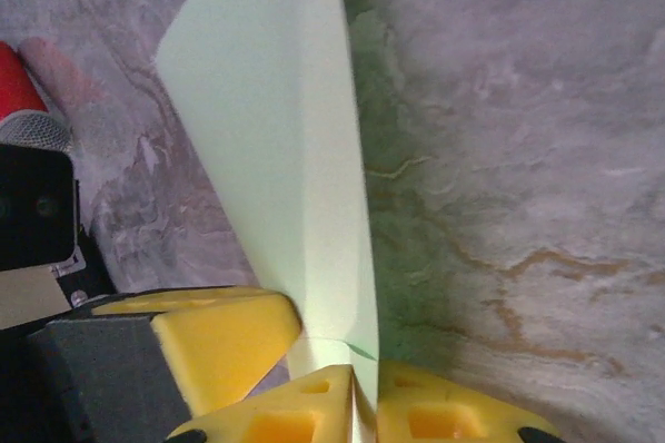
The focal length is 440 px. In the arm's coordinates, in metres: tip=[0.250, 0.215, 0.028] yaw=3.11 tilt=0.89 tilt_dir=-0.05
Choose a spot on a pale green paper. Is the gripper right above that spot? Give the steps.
Pale green paper: at (252, 62)
Going straight down, the gripper lands at: (408, 353)
Error right in the image ≈ -0.053 m
Error up in the image ≈ 0.062 m
Image right, in the arm's axes = (cos(yaw), sin(yaw)) = (cos(3.11), sin(3.11)) = (-1.000, 0.032)
Image up, in the arm's axes = (-sin(yaw), cos(yaw)) = (-0.032, -1.000)
Move = error right · image right + error up · image up = -0.053 · (-1.000, 0.032) + 0.062 · (-0.032, -1.000) = (0.051, -0.064) m
Target = tip + move = (0.250, 0.215) + (0.051, -0.064) = (0.301, 0.151) m
Length of the move = √(0.051² + (-0.064)²) = 0.082 m
Lined up (within 0.02 m)? 0.082 ≥ 0.02, so no
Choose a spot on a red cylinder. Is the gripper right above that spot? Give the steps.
Red cylinder: at (18, 92)
Going straight down, the gripper lands at: (408, 353)
Error right in the image ≈ -0.437 m
Error up in the image ≈ 0.020 m
Image right, in the arm's axes = (cos(yaw), sin(yaw)) = (cos(3.11), sin(3.11)) = (-1.000, 0.032)
Image up, in the arm's axes = (-sin(yaw), cos(yaw)) = (-0.032, -1.000)
Move = error right · image right + error up · image up = -0.437 · (-1.000, 0.032) + 0.020 · (-0.032, -1.000) = (0.436, -0.034) m
Target = tip + move = (0.250, 0.215) + (0.436, -0.034) = (0.686, 0.181) m
Length of the move = √(0.436² + (-0.034)²) = 0.437 m
Lined up (within 0.02 m)? 0.437 ≥ 0.02, so no
